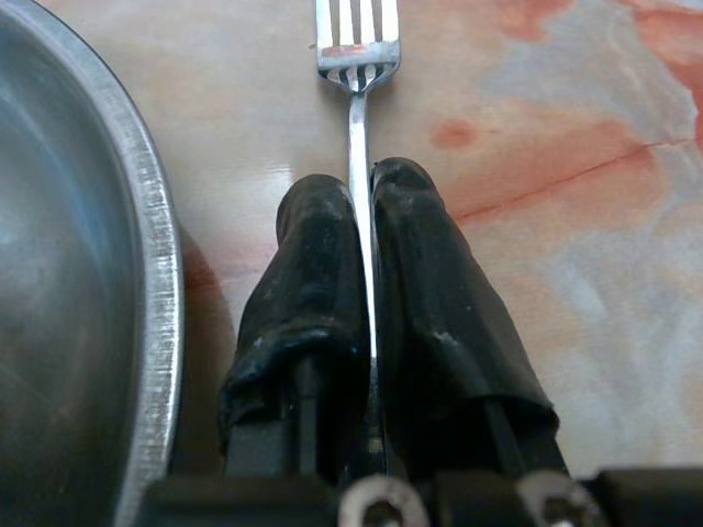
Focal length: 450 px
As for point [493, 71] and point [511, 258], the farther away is point [493, 71].
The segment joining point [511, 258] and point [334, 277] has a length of 0.06 meters.
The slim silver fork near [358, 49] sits 0.12 meters from the camera.
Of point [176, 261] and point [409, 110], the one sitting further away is point [409, 110].
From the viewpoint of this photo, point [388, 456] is 0.07 meters away.
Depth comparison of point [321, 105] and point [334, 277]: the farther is point [321, 105].
